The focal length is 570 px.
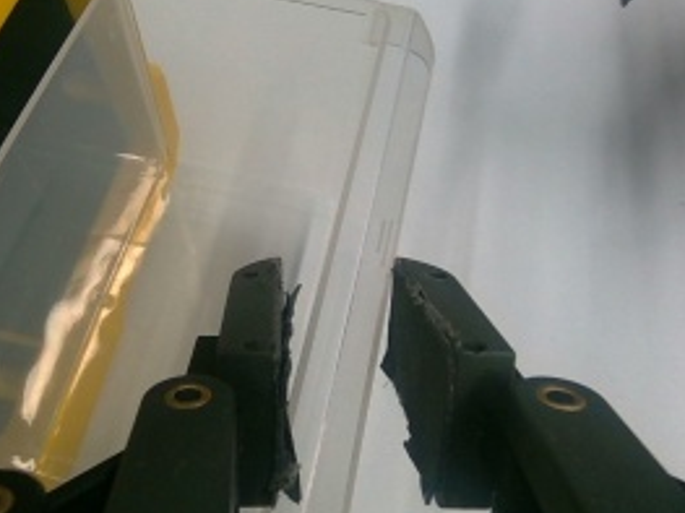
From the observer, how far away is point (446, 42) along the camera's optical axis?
277mm

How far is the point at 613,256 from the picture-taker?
228 mm

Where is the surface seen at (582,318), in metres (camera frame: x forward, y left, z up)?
(0.214, -0.087, -0.023)

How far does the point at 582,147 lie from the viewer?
0.829 feet

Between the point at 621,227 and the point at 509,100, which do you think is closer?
the point at 621,227

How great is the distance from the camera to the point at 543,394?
0.073 metres

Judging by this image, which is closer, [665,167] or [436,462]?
[436,462]

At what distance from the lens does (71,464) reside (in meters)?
0.174

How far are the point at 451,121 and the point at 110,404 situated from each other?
0.181m

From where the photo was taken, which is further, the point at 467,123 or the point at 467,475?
the point at 467,123

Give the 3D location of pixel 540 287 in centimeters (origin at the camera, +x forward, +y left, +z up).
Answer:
(21.9, -7.3, -1.2)

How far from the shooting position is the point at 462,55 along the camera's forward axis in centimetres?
27.4

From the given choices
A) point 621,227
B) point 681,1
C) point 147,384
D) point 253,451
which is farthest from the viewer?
point 681,1

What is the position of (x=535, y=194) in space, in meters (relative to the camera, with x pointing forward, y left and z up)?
(0.239, -0.078, 0.025)

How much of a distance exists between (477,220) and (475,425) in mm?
161

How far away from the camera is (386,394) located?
0.194 m

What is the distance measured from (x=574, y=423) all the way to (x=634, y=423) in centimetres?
15.2

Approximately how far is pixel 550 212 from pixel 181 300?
15.0cm

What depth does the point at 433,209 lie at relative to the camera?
23.2 centimetres

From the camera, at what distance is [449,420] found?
7.8 centimetres

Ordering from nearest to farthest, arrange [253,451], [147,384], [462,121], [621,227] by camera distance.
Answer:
1. [253,451]
2. [147,384]
3. [621,227]
4. [462,121]

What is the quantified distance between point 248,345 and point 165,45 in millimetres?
136

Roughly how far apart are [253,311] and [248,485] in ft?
0.084
